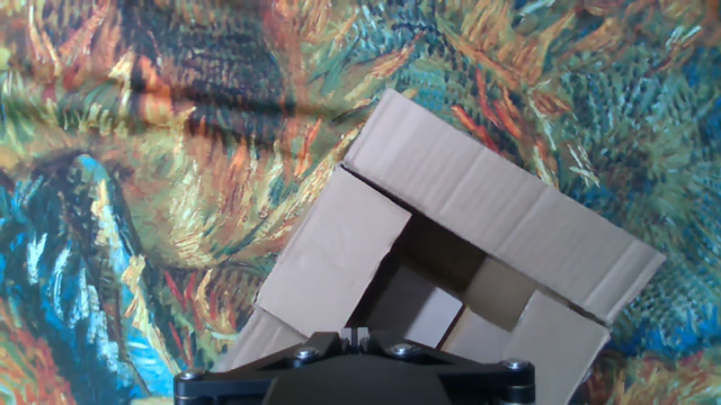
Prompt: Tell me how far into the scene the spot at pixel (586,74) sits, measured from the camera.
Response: 457 millimetres

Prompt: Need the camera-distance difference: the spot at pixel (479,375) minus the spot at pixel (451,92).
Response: -341 millimetres

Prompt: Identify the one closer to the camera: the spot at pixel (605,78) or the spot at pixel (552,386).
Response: the spot at pixel (552,386)

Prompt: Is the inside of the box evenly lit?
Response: No, parts of the inside are in dark shadow while other parts are lighter.

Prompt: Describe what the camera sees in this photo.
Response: An open cardboard box with its flaps folded outward sits on a colourful surface patterned like a painting, with thick strokes of blue, green, orange and yellow. Part of a dark gripper shows at the bottom edge, in front of the box.

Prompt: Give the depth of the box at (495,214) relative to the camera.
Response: 315 millimetres

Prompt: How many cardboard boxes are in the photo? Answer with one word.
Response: One

